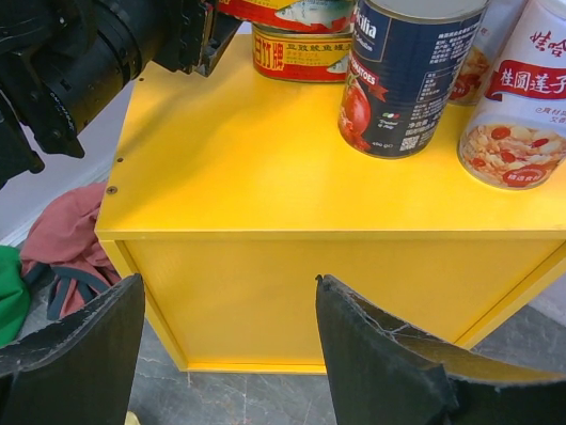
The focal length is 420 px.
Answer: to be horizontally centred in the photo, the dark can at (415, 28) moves left.
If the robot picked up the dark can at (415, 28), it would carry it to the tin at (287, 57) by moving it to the left in the frame.
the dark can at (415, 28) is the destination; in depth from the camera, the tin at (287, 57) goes closer
